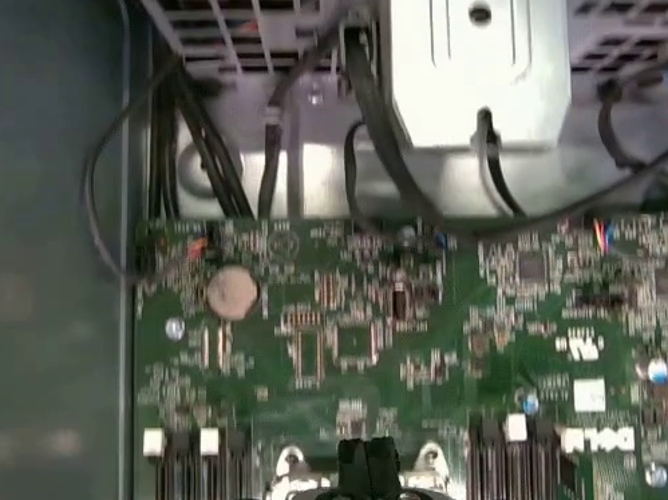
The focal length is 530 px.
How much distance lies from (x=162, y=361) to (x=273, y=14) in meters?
0.140

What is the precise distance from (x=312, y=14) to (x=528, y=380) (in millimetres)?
165

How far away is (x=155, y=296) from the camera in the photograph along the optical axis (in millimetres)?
217

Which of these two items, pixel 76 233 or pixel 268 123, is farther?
pixel 268 123

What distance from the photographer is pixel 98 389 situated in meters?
0.189

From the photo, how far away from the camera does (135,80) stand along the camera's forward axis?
0.701ft

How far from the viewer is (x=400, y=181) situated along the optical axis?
0.159 metres

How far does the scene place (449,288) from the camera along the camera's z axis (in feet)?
0.724

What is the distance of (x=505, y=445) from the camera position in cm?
21.2

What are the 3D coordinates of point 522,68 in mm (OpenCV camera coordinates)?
(51, -49, 141)

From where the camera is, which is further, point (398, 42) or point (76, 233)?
point (76, 233)

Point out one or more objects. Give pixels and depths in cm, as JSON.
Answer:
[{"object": "motherboard", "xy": [350, 342], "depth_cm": 21.8}]

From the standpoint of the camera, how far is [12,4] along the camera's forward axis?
0.136m

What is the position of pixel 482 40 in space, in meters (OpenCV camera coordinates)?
(0.040, -0.056, 0.141)

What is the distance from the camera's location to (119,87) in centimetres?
20.6

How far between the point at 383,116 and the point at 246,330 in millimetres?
109

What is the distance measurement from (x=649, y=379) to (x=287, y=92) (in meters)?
0.196
